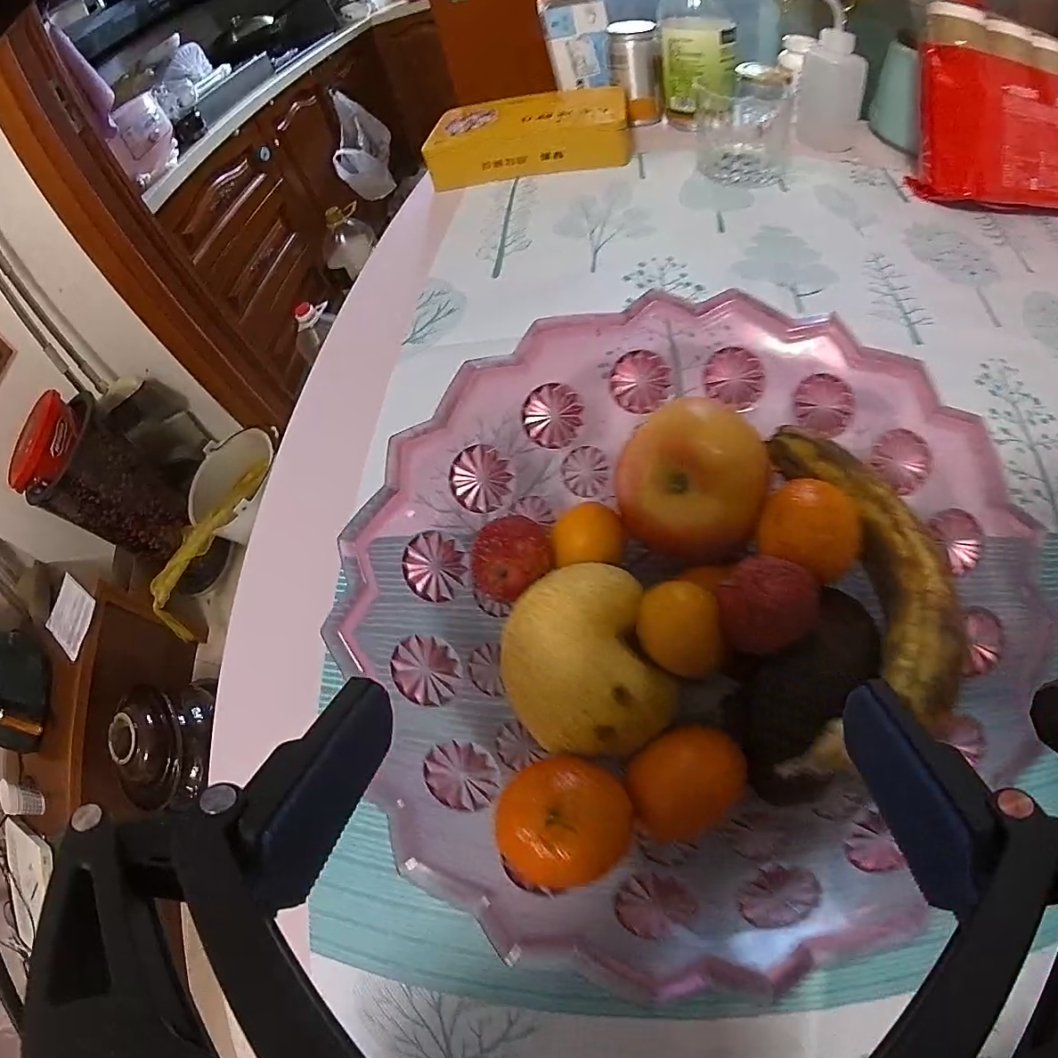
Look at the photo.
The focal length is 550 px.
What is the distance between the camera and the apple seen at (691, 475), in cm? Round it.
20 centimeters

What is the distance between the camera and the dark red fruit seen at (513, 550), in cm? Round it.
20 centimeters

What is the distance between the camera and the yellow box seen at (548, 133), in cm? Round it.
37 centimeters

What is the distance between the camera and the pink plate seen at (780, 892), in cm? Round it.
15 centimeters

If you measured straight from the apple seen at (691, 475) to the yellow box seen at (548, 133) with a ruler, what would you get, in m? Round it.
0.37 meters

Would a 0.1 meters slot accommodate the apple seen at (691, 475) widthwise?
yes

